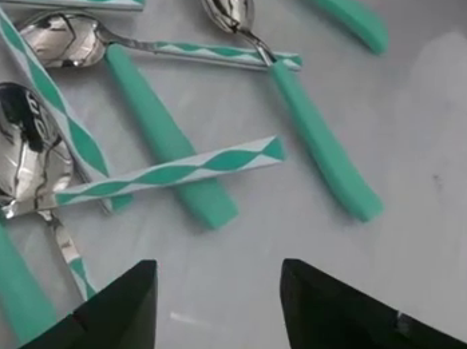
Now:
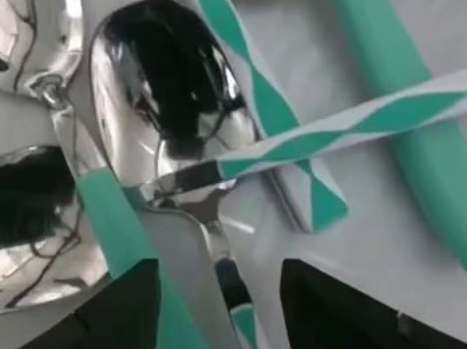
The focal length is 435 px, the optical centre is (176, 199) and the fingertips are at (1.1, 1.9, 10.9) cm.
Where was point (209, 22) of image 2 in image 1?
[42, 96]
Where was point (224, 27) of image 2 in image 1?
[52, 100]
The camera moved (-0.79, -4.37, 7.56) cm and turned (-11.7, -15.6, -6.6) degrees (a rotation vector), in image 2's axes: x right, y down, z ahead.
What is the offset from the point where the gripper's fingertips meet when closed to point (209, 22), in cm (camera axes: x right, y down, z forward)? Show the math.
Same point in image 1: (42, 96)
Lens distortion: small, but the point shifts too little to triangulate reliably
Estimated depth ≈ 11.3 cm
Right of the camera = (x - centre x) × depth / focal length = (209 - 176) × 11.3 / 435 = 0.9 cm
Down from the camera = (y - centre y) × depth / focal length = (22 - 199) × 11.3 / 435 = -4.6 cm
From the fingertips = (right, down, depth) - fingertips = (0.9, -4.6, 11.3) - (1.1, 1.9, 10.9) = (-0.2, -6.5, 0.4) cm
If I closed now, would that point be between the fingertips? no
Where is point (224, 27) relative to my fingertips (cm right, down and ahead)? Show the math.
Same point in image 1: (52, 100)
Lens distortion: small
Without the rotation = (52, 100) rotated by (11.7, 15.6, 6.6) degrees = (187, -2)
Parallax in x = 187 - 224 = -37 px
Pixels from centre = 187 - 176 = 11 px
Depth = (focal length × move right - pixels from centre × move ahead) / parallax = (435 × (-0.79) - 11 × 7.56) / (-37) = (-343.65 - 83.16) / (-37) = -426.81 / (-37) = 11.5 cm
Right of the camera = (x - centre x) × depth / focal length = (224 - 176) × 11.5 / 435 = 1.3 cm
Down from the camera = (y - centre y) × depth / focal length = (27 - 199) × 11.5 / 435 = -4.5 cm
From the fingertips = (right, down, depth) - fingertips = (1.3, -4.5, 11.5) - (1.1, 1.9, 10.9) = (0.2, -6.4, 0.6) cm
If I closed now, would that point be between the fingertips? no
